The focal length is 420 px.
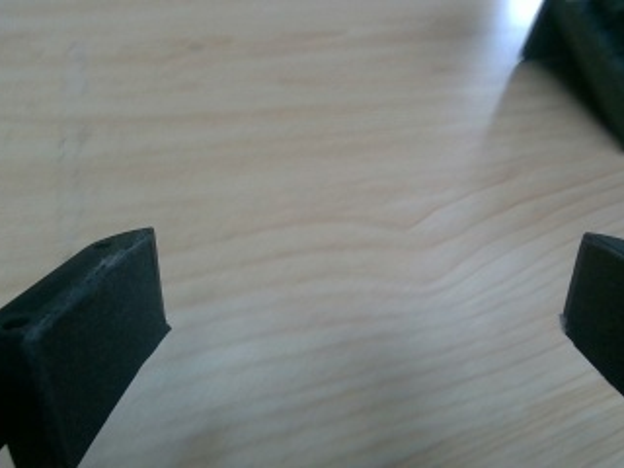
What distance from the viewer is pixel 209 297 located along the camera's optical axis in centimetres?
14.1

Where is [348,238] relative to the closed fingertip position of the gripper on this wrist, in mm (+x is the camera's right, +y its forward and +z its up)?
(1, 47, 6)

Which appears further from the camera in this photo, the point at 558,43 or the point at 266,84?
the point at 558,43

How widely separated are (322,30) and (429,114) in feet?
0.332

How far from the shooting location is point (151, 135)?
18.9 cm

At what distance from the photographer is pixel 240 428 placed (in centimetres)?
11.7

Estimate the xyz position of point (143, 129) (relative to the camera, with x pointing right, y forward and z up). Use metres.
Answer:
(-0.075, 0.191, 0.047)

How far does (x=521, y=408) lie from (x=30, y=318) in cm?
12.8

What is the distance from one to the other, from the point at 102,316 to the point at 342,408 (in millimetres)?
77

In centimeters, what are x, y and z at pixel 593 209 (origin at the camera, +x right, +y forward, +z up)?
(12.2, 17.9, 1.1)

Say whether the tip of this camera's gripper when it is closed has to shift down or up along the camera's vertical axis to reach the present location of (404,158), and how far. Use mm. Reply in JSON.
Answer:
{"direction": "up", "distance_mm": 42}

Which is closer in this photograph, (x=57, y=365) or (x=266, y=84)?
(x=57, y=365)

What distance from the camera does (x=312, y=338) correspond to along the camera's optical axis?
0.442 ft

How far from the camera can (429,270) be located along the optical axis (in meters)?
0.154

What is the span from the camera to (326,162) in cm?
18.6

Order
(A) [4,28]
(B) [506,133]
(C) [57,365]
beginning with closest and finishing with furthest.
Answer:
(C) [57,365]
(B) [506,133]
(A) [4,28]

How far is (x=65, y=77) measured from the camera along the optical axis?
213 millimetres

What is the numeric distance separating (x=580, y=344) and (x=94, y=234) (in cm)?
15.1

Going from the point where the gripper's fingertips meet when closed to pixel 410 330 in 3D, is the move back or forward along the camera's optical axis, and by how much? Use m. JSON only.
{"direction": "forward", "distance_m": 0.025}

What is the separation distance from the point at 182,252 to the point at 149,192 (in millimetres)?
33

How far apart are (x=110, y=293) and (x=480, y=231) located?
140 mm

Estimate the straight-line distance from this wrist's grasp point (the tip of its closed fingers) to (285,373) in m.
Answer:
0.042

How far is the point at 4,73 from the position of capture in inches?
8.30

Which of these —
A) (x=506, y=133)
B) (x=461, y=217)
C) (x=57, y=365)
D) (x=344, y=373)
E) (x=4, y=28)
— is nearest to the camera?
(x=57, y=365)

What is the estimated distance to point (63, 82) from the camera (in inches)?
8.26

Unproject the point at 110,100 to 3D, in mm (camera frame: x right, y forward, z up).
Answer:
(-96, 203, 63)

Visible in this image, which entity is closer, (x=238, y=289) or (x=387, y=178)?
(x=238, y=289)
